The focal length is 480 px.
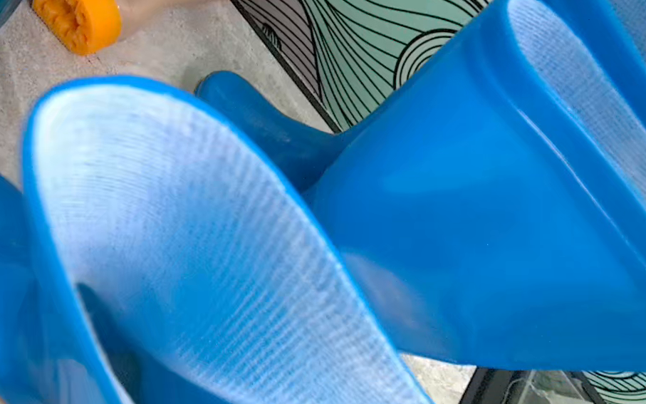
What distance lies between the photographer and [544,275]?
24.7 cm

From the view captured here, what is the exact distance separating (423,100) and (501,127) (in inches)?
1.36

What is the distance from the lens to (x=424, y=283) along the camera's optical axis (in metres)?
0.28

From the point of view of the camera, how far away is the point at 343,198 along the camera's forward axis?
28.3 cm

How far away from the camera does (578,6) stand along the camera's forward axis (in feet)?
0.84

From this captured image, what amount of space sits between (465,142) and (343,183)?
0.07 metres

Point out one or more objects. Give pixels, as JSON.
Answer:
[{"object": "standing blue boot", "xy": [229, 293]}]

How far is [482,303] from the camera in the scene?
273mm

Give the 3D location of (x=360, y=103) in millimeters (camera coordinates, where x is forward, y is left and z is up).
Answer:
(615, -36, 107)

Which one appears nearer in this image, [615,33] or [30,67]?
[615,33]

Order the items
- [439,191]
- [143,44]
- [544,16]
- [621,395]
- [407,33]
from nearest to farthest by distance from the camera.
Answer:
[544,16] < [439,191] < [143,44] < [407,33] < [621,395]

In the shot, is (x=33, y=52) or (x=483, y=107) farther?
(x=33, y=52)

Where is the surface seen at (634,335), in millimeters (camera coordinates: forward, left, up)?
(245, -129, -56)

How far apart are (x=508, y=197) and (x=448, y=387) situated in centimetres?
34.1

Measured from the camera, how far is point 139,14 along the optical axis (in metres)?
0.40

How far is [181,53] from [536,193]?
35.2 cm

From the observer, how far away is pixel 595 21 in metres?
0.26

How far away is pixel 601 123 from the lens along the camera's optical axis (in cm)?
21.6
